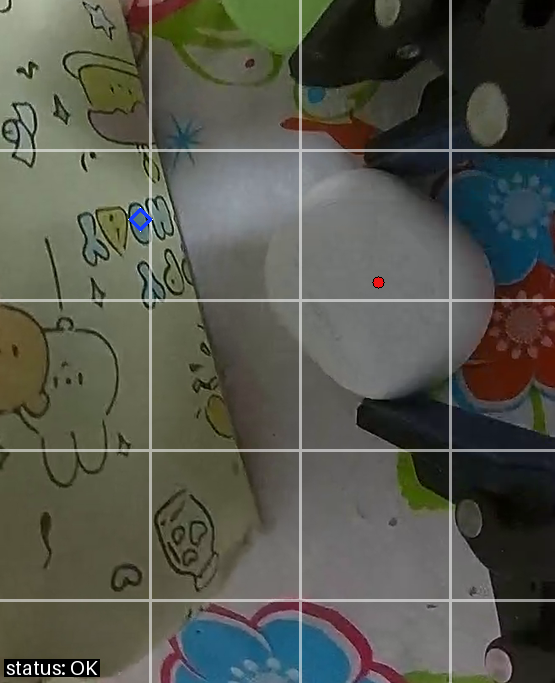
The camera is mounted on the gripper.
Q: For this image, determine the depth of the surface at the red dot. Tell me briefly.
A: Looks like 104 mm.
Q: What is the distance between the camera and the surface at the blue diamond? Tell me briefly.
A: Roughly 122 mm.
